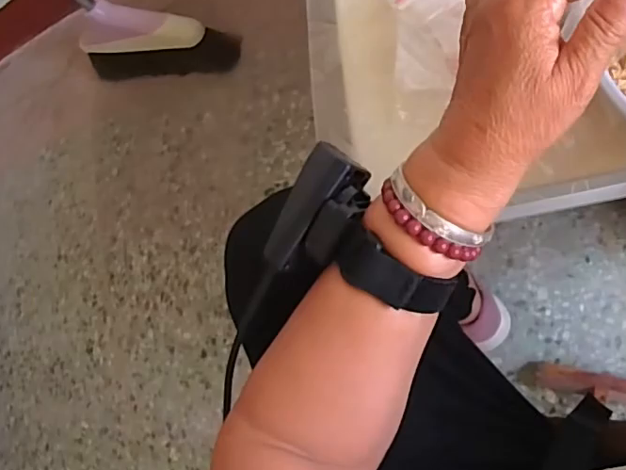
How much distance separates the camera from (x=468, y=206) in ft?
0.88

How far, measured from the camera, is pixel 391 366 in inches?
12.06

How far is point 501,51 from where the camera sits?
23.0cm

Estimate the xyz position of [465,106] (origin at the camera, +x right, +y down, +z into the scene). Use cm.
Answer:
(6.8, -5.9, 25.7)

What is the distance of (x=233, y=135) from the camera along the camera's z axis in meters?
1.01

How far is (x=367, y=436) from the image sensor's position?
31.7 centimetres

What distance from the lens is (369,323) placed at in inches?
11.37

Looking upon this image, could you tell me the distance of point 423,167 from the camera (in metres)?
0.28

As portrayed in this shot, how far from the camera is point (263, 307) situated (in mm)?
334

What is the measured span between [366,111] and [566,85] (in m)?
0.24

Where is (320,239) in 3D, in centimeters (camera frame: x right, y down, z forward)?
(0.4, 0.2, 30.5)

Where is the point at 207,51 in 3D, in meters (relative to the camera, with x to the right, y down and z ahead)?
(-0.213, -0.325, 1.028)

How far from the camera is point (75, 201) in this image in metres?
1.17
